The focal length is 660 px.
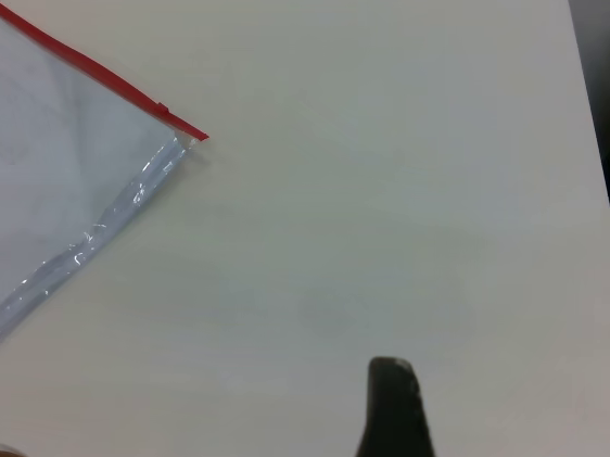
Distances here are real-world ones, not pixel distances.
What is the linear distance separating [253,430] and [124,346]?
112 mm

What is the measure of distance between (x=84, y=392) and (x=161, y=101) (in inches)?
10.68

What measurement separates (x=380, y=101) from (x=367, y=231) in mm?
146

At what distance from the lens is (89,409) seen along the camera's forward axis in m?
0.456

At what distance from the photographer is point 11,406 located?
1.483 feet

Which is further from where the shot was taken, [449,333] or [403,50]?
[403,50]

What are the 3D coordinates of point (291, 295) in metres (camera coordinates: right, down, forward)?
(-0.011, 0.053, 0.515)

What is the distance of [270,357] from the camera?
0.487 metres

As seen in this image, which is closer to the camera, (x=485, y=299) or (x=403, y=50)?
(x=485, y=299)

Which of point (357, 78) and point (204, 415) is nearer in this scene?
point (204, 415)

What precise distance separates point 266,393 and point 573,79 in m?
0.436

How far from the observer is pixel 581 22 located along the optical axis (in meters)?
0.846

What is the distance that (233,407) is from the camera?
18.34 inches

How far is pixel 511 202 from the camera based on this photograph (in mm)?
580

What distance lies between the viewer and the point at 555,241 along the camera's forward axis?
0.563 metres

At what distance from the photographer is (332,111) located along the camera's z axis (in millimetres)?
614

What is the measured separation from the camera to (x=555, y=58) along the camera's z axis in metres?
0.676

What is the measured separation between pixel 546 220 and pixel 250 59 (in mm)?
310

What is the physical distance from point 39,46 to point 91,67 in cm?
5.8

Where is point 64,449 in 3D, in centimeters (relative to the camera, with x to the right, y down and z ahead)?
(-16.0, 14.8, 44.1)

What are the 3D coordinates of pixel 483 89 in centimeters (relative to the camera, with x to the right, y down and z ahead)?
(17.2, -13.4, 64.5)
